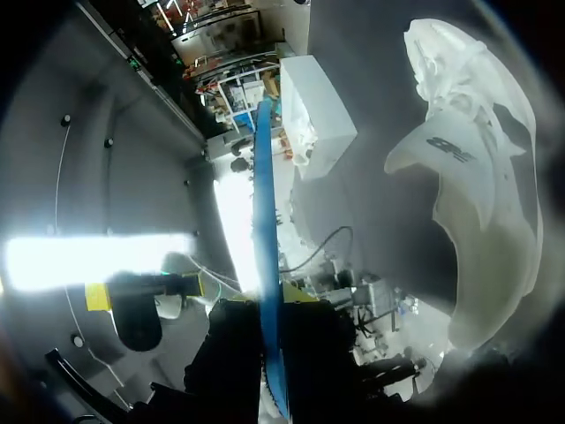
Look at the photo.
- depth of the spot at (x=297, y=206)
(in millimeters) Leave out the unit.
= 2306
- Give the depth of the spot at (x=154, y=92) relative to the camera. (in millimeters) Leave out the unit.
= 2551
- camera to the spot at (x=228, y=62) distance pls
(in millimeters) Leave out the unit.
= 2377
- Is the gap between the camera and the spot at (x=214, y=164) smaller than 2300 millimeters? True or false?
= false
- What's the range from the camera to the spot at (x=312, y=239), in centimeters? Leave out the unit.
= 170.5
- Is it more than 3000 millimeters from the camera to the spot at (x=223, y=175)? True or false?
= true
